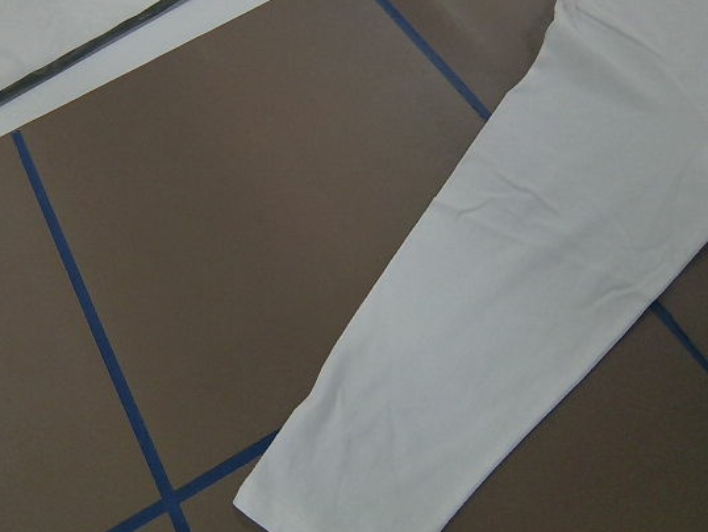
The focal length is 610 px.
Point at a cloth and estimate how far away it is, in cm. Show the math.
Position in the image: (569, 216)
Endpoints: (440, 192), (634, 318)
Size in pixels = √((634 - 440)² + (318 - 192)²) = 231 px
True size ≈ 18.3 cm
Depth = focal length · true size / size in pixels = 610 · 18.3 / 231 = 48.3 cm
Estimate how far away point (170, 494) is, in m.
0.46
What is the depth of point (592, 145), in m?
0.54
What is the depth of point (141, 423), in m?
0.49
